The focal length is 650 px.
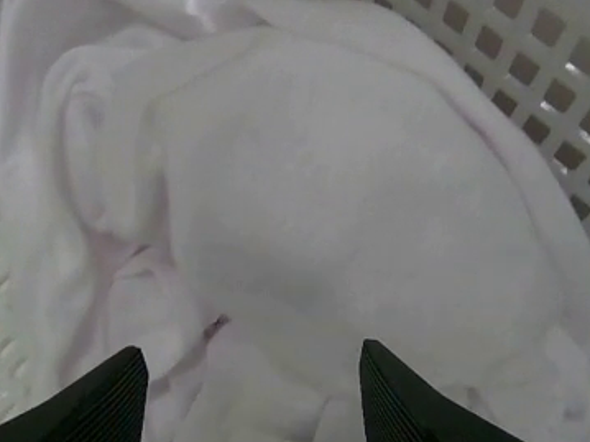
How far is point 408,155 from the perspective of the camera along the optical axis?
164 millimetres

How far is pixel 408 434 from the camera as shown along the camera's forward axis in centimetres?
9.5

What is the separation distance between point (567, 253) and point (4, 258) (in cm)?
19.0

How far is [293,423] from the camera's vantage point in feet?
0.611

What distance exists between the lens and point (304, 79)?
0.561ft

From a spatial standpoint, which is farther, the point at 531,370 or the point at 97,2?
the point at 97,2

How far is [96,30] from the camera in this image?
219 mm

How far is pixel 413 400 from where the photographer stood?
0.105 m

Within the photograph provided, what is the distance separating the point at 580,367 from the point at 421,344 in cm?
4.8

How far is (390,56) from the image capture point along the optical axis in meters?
0.173

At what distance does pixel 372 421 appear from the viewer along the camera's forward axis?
0.129 meters

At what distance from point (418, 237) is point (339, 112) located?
0.037 m

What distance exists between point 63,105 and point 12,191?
0.109ft

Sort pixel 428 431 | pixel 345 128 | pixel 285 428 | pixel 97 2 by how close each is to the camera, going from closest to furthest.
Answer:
1. pixel 428 431
2. pixel 345 128
3. pixel 285 428
4. pixel 97 2

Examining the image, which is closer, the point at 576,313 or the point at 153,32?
the point at 576,313

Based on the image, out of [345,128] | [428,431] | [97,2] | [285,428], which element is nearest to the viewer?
[428,431]

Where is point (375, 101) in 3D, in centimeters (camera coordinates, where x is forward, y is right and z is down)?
(16.7, 2.0, -3.0)

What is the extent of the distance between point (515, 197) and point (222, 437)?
10.8 cm

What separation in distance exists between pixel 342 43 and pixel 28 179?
111 mm

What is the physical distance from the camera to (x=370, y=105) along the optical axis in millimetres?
167

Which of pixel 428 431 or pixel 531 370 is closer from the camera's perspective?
pixel 428 431

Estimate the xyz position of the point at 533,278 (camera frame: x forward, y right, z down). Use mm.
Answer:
(169, 62, 15)

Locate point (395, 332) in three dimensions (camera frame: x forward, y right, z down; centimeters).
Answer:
(17.0, 2.6, 3.0)
